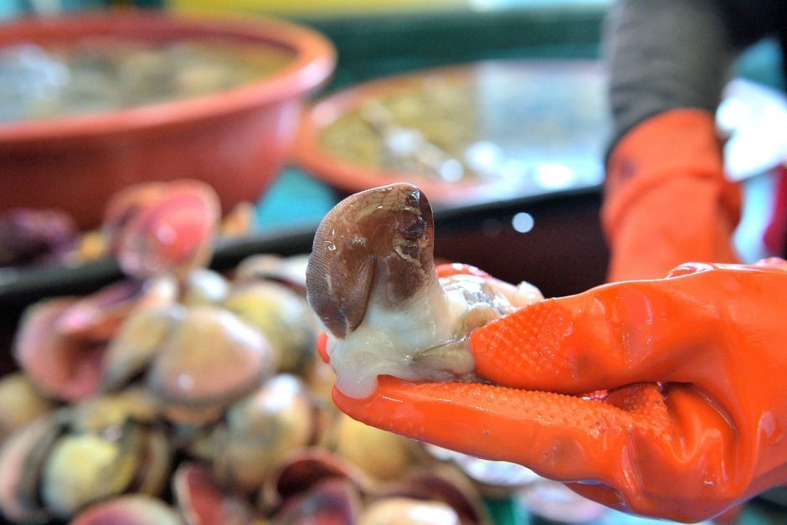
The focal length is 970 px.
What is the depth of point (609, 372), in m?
0.36
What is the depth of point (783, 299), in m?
0.37
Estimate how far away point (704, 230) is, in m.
0.52
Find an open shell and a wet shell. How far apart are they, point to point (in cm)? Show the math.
Open shell: pixel (114, 307), depth ≈ 64.1 cm
Wet shell: pixel (209, 360), depth ≈ 56.9 cm
Difference across the image ≈ 8.1 cm
Depth difference = 64.1 - 56.9 = 7.2 cm
Distance = √(difference across the image² + depth difference²) = √(8.1² + 7.2²) = 10.8 cm
